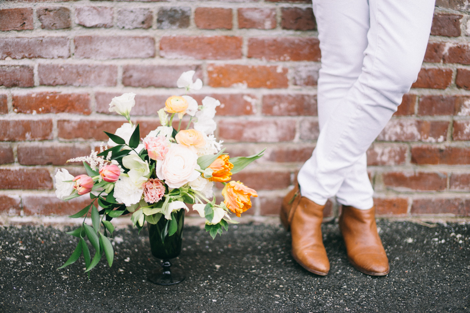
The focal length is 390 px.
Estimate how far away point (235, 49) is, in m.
1.11
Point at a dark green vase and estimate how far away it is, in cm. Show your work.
Position in the image: (166, 249)
Edges: (164, 284), (174, 212)
Apparent span = √((174 - 164)² + (284 - 212)²) = 73 px
Real span ≈ 16.2 cm
Distance = focal length · real span / apparent span = 390 · 16.2 / 73 = 86.5 cm
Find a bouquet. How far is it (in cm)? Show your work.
Position in the image: (155, 174)
Edges: (71, 216), (261, 151)
Apparent span = √((261 - 71)² + (216 - 151)²) = 201 px
Real span ≈ 40.1 cm
Distance = focal length · real span / apparent span = 390 · 40.1 / 201 = 77.8 cm
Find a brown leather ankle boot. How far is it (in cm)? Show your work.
Position in the image: (305, 231)
Edges: (292, 190), (318, 273)
Apparent span = √((318 - 292)² + (273 - 190)²) = 87 px
Real span ≈ 22.5 cm
Distance = focal length · real span / apparent span = 390 · 22.5 / 87 = 100.9 cm
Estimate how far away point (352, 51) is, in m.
0.93
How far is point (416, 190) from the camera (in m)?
1.20
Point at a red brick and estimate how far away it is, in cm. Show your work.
Position in the image: (201, 47)
Edges: (160, 47), (241, 47)
Apparent span = 241 - 160 = 81 px
Real span ≈ 22.9 cm
Distance = focal length · real span / apparent span = 390 · 22.9 / 81 = 110.3 cm
